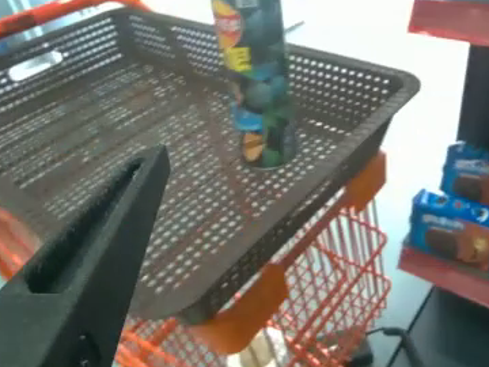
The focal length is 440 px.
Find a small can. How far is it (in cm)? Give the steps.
Position in the image: (261, 116)
Endpoints: (227, 67), (287, 60)
Size in the image = √((287 - 227)² + (67 - 60)²) = 60 px
Real size ≈ 6.0 cm
Distance from the camera = focal length · real size / size in the image = 440 · 6.0 / 60 = 44.0 cm
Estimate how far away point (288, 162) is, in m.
0.50
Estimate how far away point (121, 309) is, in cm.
9.7
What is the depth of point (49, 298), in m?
0.08
